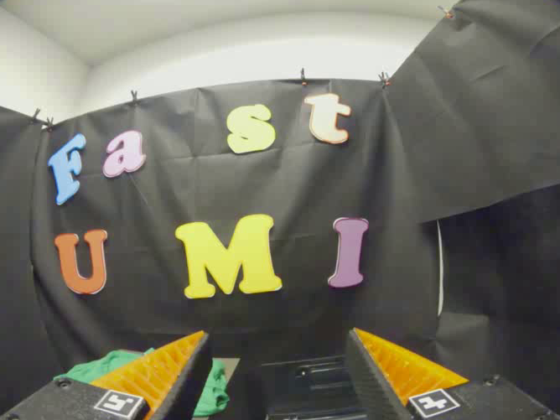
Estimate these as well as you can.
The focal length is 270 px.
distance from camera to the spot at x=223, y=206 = 37.1 inches
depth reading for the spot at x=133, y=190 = 37.5 inches
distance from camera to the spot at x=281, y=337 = 34.9 inches
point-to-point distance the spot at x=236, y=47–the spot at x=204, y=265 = 51.7 inches
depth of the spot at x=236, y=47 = 48.4 inches
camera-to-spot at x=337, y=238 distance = 37.2 inches
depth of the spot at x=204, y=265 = 35.6 inches
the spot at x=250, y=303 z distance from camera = 35.2 inches
